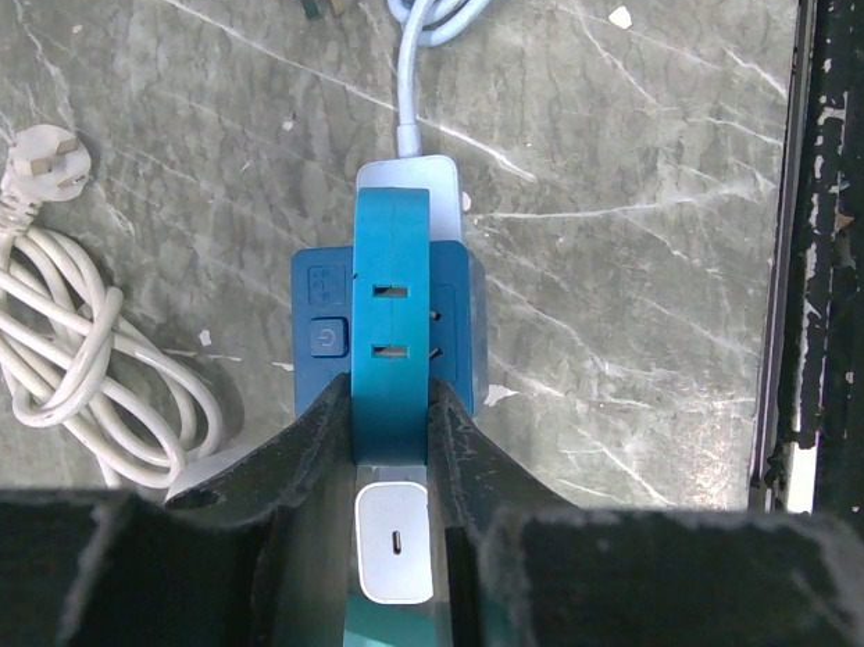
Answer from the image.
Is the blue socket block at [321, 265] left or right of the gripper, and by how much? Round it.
Something like 3 centimetres left.

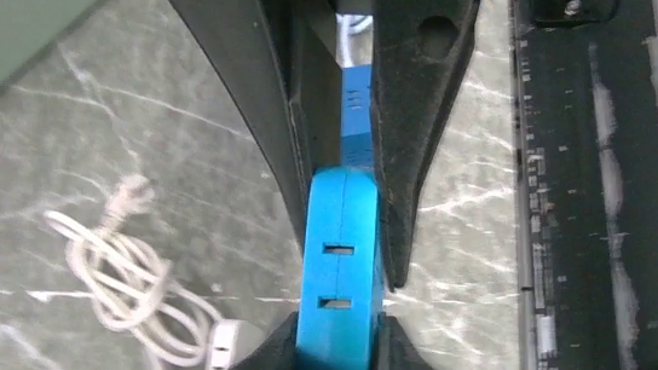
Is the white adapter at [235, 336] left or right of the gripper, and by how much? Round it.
Something like 8 centimetres left.

